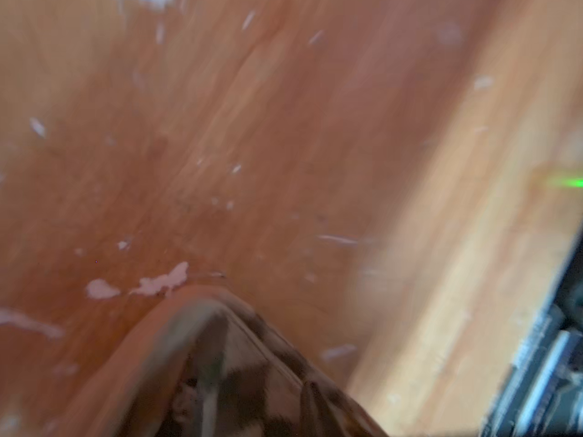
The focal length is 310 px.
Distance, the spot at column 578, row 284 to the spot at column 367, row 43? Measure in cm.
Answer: 24.1 cm
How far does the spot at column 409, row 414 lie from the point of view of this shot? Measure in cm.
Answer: 18.1 cm
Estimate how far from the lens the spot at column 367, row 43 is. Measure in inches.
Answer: 5.0 in
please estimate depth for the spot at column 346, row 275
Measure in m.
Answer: 0.140 m
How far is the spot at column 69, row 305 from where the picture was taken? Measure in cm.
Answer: 8.5 cm
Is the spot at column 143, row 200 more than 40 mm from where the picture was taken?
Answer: yep
